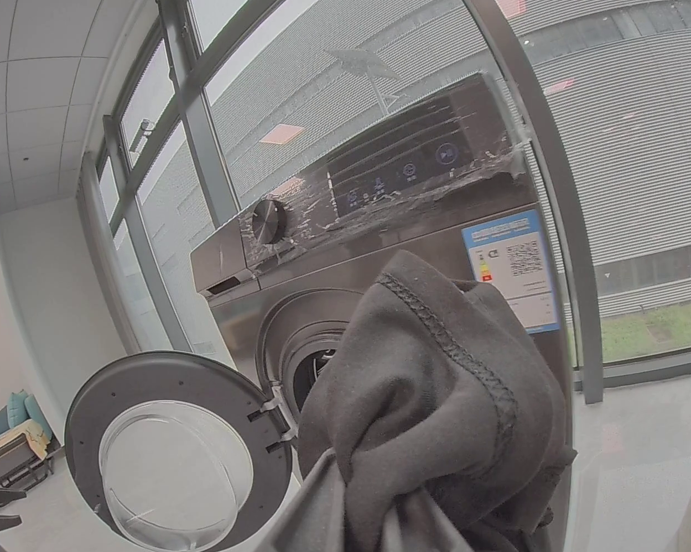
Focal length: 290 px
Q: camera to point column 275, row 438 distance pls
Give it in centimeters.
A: 49.3 cm from the camera.
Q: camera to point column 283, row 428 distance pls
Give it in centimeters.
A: 51.9 cm from the camera.
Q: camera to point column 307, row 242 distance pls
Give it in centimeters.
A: 34.2 cm from the camera.
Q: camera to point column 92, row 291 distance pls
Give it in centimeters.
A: 301.0 cm from the camera.
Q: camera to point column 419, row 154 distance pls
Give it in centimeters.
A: 24.6 cm from the camera.
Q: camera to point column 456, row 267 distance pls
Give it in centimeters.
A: 25.8 cm from the camera.
